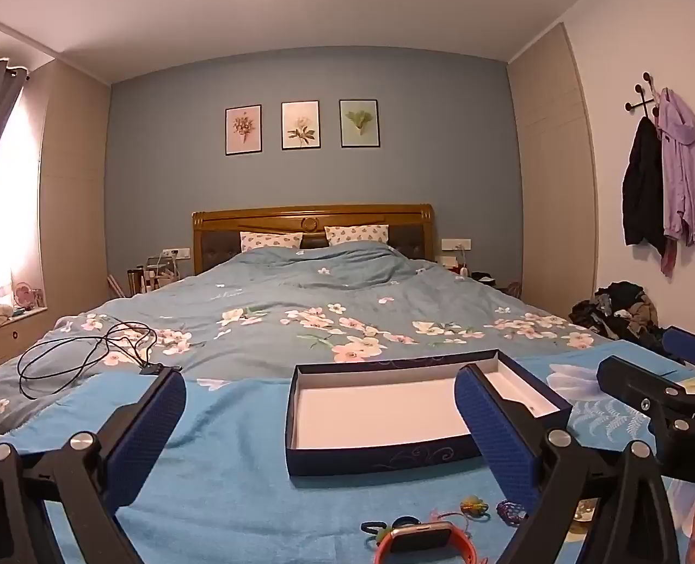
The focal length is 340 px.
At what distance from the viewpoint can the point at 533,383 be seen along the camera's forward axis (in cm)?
36.5

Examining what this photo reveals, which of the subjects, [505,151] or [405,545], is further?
[505,151]

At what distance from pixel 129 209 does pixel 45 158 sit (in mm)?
927

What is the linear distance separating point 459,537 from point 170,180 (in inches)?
111.32

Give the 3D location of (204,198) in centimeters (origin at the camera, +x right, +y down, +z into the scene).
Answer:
(-110.3, -65.0, 239.0)

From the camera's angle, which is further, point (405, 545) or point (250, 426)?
point (250, 426)

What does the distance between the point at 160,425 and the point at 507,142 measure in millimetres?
2997

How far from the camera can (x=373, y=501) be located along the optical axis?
0.752 ft

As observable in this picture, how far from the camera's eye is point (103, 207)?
7.613 feet

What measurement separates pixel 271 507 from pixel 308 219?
7.414 feet

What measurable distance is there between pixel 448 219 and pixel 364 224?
68.7 centimetres

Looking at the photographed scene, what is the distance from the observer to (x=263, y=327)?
31.13 inches

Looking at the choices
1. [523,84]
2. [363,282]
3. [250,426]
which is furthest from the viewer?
[523,84]

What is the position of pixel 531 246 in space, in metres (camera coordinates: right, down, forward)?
(1.515, -0.279, 2.446)

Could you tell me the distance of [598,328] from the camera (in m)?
1.346

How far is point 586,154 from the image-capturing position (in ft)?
5.358

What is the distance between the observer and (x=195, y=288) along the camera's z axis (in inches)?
56.87

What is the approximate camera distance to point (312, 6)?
167.3 cm

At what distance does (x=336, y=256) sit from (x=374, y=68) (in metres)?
1.584

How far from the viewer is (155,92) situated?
2.209 metres

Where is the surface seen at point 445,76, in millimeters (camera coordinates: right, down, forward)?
(850, -1691, 2324)

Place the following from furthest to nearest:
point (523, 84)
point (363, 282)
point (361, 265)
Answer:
point (523, 84) → point (361, 265) → point (363, 282)
